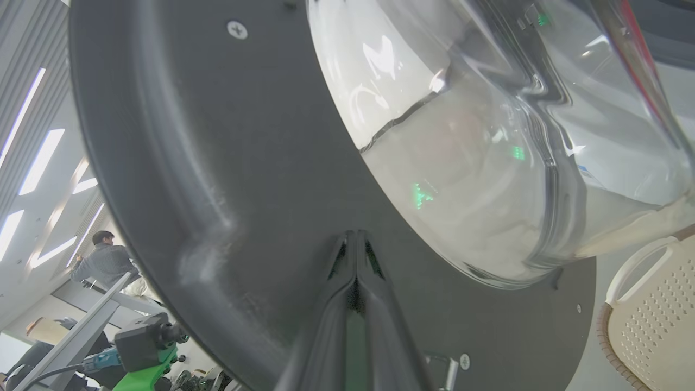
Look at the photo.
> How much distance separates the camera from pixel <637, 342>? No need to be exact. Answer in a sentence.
Pixel <637, 342> sits about 29 cm away.
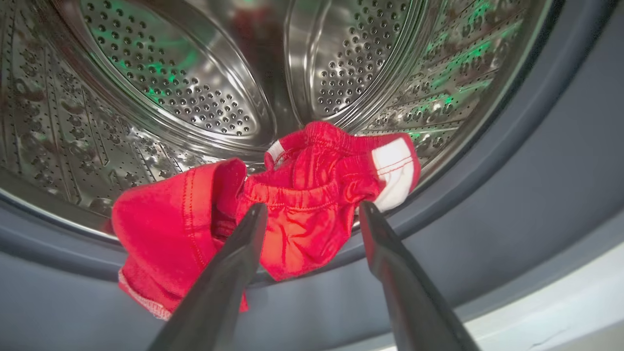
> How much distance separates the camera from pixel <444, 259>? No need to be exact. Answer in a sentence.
Pixel <444, 259> sits about 12 cm away.
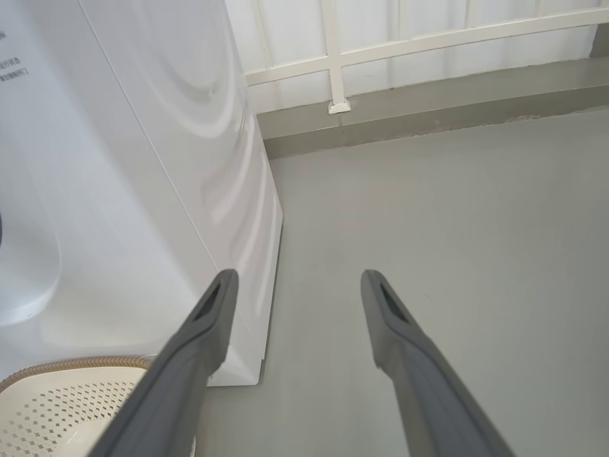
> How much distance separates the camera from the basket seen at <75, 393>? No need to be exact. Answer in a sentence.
The basket seen at <75, 393> sits about 41 cm away.
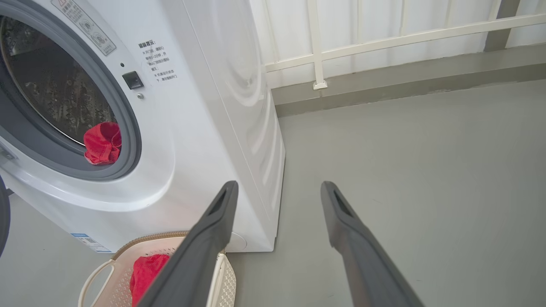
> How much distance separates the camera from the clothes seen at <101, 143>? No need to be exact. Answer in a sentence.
The clothes seen at <101, 143> sits about 45 cm away.
